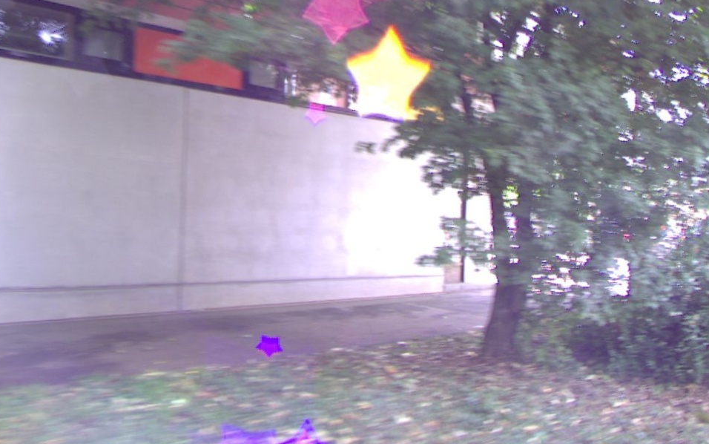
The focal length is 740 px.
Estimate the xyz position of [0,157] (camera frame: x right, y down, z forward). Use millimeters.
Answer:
(-4164, -722, 8320)

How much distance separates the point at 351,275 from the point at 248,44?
780 cm

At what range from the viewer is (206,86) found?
34.0 feet

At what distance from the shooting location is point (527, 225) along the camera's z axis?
664 centimetres

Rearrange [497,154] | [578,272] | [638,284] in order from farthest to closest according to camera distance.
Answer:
[638,284] > [578,272] > [497,154]

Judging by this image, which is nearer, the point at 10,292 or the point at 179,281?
the point at 10,292

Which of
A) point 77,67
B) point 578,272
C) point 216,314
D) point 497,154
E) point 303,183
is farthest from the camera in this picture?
point 303,183

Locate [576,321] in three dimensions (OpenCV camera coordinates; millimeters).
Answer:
(2005, 865, 6916)

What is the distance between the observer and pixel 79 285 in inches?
355

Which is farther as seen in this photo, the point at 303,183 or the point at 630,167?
the point at 303,183

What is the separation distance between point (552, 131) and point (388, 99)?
1594 mm

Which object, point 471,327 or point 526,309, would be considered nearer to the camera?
point 526,309

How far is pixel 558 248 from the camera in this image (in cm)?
569

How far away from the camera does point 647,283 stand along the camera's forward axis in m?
6.57

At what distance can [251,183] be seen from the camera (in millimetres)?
10884

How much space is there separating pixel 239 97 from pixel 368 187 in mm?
2984

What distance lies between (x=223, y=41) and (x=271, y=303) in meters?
6.80

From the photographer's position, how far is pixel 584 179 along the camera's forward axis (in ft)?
17.2

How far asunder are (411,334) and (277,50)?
446 cm

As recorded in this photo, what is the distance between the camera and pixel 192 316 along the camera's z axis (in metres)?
9.52

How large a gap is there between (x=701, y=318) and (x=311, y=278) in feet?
20.9

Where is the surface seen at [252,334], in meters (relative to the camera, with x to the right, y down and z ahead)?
(-1.21, 1.27, 8.61)

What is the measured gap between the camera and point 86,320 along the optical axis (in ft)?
28.8
